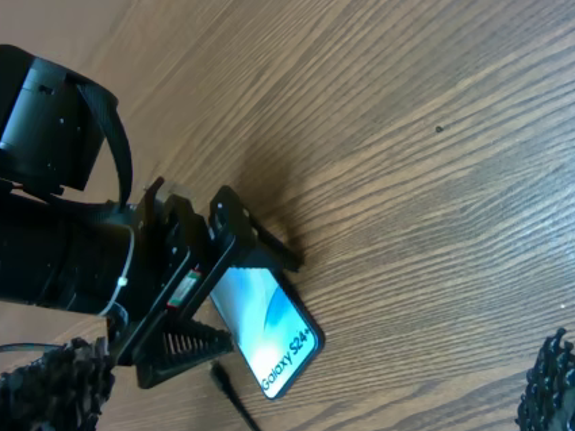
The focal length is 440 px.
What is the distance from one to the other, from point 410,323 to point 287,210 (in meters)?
0.136

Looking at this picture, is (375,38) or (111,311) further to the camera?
(375,38)

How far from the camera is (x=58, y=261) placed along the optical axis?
239 mm

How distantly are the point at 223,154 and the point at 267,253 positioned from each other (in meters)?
0.163

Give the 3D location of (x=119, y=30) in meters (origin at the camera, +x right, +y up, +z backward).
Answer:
(-0.228, 0.253, -0.610)

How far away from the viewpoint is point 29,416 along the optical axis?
0.074 meters

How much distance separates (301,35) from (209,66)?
0.129 meters

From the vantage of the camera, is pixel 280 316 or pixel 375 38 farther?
pixel 280 316

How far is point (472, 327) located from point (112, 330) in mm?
226

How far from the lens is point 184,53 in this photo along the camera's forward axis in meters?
0.488

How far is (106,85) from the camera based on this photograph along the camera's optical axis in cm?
62.6

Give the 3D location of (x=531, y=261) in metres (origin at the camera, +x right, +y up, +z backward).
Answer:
(0.132, -0.025, -0.227)

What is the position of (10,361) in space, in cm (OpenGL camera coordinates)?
(-47.9, -25.3, -80.2)

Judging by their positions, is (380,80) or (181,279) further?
(380,80)

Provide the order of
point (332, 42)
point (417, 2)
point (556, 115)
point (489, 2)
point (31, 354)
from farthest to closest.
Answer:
point (31, 354), point (332, 42), point (417, 2), point (489, 2), point (556, 115)

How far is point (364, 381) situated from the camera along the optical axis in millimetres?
294

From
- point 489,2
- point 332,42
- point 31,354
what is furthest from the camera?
point 31,354

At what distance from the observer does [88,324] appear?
593 millimetres

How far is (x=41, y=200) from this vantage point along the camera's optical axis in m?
0.249

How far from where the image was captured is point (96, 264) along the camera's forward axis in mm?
250

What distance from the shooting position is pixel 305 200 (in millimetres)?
345

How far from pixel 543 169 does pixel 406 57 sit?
12.0cm

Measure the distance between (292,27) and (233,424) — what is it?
0.344 metres
